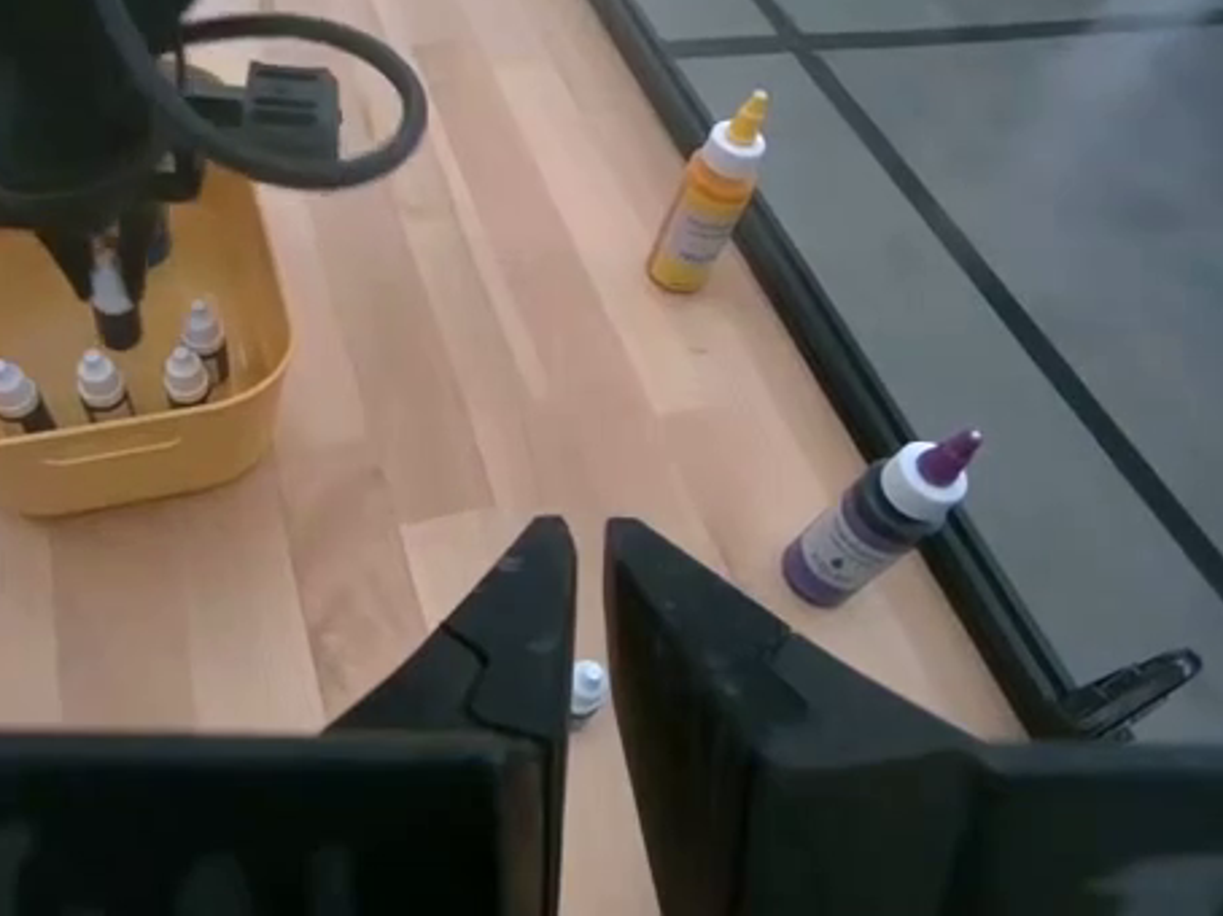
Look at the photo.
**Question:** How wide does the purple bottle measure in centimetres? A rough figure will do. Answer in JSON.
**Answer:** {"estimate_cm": 3}

